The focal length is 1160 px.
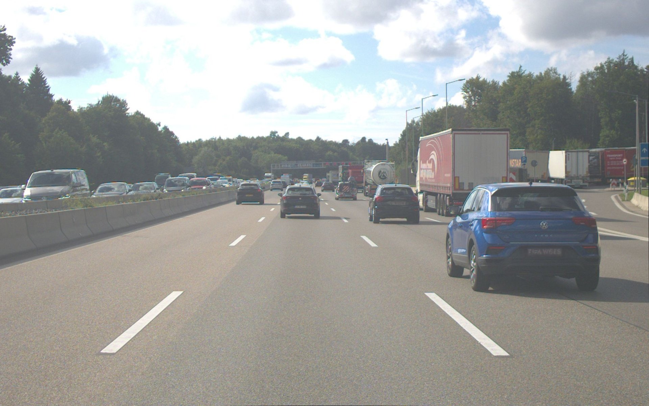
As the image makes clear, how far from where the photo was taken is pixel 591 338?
11593 millimetres

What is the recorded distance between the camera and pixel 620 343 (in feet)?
36.9

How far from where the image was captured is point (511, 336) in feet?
38.4

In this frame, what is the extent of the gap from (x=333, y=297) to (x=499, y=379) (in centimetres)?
650

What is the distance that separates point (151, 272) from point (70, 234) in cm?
955

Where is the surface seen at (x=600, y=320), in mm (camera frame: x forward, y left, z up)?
(13110, -3144, -1368)

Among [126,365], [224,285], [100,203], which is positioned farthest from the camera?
[100,203]

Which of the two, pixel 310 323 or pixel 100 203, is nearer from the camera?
pixel 310 323

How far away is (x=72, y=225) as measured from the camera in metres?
29.6

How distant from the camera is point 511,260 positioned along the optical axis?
14694 millimetres

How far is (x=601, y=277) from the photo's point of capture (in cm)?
1466

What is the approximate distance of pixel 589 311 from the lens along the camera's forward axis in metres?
14.1

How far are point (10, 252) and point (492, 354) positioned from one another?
1467cm

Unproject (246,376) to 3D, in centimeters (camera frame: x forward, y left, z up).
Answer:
(901, 59, -137)

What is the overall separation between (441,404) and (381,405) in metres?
0.42

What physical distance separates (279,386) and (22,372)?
218cm

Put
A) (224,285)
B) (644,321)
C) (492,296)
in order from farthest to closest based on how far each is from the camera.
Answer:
(224,285), (492,296), (644,321)

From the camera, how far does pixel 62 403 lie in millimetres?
8040

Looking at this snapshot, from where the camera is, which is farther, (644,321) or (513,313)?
(513,313)

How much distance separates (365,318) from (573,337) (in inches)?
102

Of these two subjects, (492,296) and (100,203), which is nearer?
(492,296)

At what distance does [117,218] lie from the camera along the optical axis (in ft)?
120

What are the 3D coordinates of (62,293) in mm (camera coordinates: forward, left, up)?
(15988, 3584, -1295)
